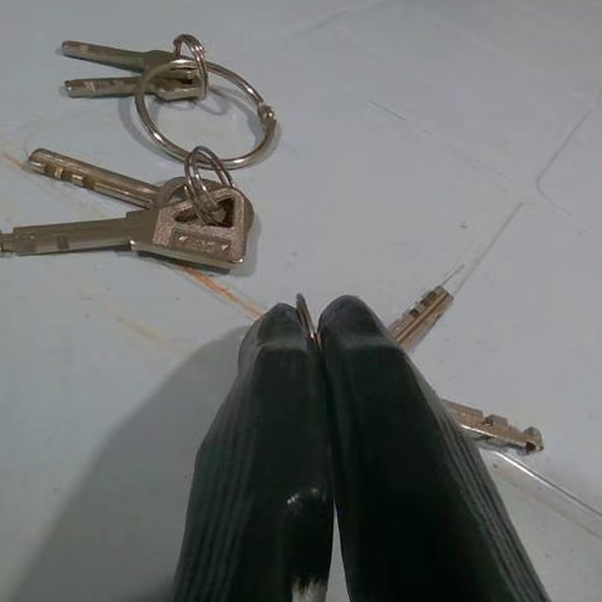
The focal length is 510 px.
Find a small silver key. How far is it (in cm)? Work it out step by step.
Location: (169, 231)
Endpoints: (14, 228), (248, 228)
Size in pixels = 248 - 14 = 234 px
True size ≈ 5.6 cm
Depth = focal length · true size / size in pixels = 510 · 5.6 / 234 = 12.2 cm
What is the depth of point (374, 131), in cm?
18.9
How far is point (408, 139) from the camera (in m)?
0.191
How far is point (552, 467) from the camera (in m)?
0.113
